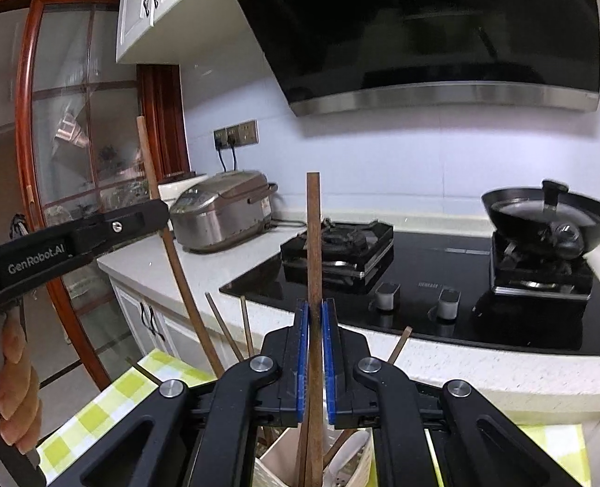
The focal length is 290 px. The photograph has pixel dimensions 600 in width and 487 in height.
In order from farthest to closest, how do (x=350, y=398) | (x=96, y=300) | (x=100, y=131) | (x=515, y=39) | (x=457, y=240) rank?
(x=96, y=300) → (x=100, y=131) → (x=457, y=240) → (x=515, y=39) → (x=350, y=398)

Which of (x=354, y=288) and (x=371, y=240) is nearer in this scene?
(x=354, y=288)

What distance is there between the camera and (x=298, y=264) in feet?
2.141

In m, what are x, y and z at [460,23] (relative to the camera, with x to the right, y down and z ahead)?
(0.345, -0.487, 0.415)

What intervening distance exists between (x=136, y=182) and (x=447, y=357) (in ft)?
4.888

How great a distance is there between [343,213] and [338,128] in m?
0.285

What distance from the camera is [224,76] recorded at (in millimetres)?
1056

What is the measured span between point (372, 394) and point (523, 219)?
43.7cm

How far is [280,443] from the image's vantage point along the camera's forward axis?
0.212 meters

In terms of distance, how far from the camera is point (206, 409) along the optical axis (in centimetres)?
6.7

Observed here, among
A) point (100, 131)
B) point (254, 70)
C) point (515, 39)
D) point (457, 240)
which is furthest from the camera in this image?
point (100, 131)

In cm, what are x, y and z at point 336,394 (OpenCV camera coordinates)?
(0.9, 4.1, 7.0)

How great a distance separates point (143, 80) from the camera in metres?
1.140

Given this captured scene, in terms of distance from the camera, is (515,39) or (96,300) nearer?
(515,39)

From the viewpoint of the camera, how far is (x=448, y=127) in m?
0.683

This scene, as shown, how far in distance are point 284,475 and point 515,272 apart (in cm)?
46.0

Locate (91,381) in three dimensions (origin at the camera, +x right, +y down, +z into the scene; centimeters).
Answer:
(-106.8, 70.0, 104.8)

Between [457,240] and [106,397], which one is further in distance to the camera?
[457,240]

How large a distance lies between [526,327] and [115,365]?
66.07 inches

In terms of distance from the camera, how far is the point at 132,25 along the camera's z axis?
757 mm

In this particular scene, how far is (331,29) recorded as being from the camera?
0.567 meters

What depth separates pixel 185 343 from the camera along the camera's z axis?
2.364 feet

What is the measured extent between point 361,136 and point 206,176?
2.101 ft
